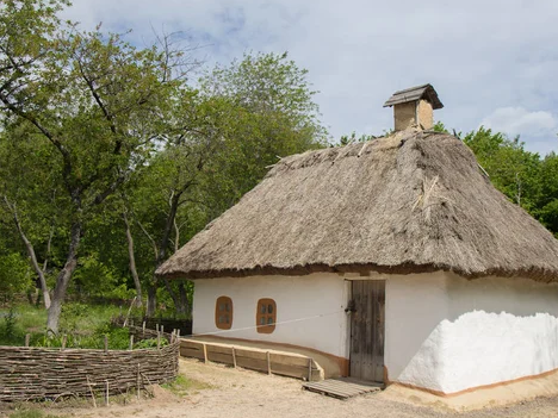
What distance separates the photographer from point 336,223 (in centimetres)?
1211

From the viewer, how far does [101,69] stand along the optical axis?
13.0 meters

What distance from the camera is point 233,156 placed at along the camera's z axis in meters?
21.0

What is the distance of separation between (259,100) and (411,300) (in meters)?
16.5

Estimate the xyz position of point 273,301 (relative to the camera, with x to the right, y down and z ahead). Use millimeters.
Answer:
(-128, 2238, 12978)

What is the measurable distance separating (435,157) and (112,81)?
7905mm

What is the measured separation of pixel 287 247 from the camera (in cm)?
1234

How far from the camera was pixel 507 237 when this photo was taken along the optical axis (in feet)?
36.4

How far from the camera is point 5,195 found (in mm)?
21023

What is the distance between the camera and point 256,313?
526 inches

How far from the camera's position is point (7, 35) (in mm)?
11915

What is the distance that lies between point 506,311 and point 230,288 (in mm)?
6765

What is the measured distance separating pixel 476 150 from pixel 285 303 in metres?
21.4

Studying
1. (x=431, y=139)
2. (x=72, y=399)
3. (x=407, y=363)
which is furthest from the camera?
(x=431, y=139)

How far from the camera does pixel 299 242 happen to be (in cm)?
1224

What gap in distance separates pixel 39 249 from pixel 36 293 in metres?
4.29

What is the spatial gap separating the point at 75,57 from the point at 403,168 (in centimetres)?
804

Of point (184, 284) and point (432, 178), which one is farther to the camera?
point (184, 284)

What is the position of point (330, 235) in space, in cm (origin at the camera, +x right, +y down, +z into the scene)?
(113, 57, 1176)

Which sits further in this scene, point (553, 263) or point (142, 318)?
point (142, 318)

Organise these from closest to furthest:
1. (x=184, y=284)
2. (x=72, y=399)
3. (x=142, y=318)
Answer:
(x=72, y=399), (x=142, y=318), (x=184, y=284)

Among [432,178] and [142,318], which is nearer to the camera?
[432,178]

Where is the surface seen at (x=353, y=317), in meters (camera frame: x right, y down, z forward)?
(1.57, 2.29, 11.34)
